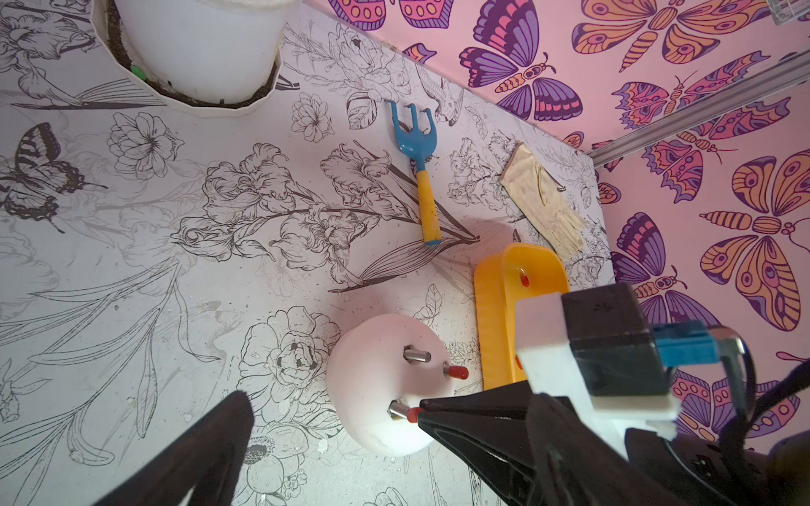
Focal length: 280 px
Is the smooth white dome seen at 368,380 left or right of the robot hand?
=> Left, as far as I can tell.
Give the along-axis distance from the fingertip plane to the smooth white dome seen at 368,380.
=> Still 9.8 cm.
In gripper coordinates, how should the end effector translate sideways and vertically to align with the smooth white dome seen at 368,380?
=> It's 1.9 cm to the left and 10.5 cm down in the gripper's frame.
